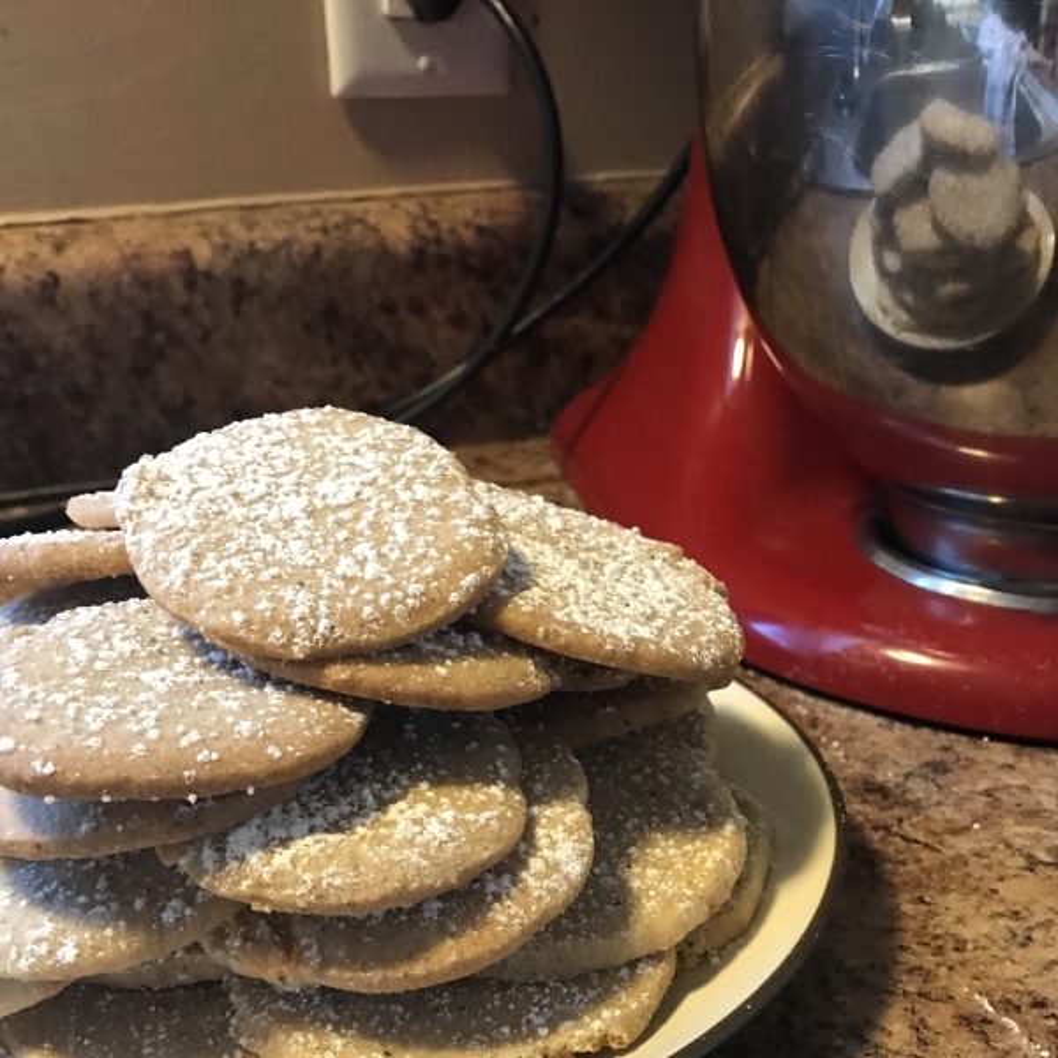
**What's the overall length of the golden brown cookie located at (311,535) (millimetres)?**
About 74 mm.

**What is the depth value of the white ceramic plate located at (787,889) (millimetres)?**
About 373 mm.

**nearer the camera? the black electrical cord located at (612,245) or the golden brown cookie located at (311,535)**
The golden brown cookie.

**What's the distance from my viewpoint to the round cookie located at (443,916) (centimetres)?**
About 33.1 cm.

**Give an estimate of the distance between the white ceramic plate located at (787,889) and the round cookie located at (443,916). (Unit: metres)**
About 0.080 m.

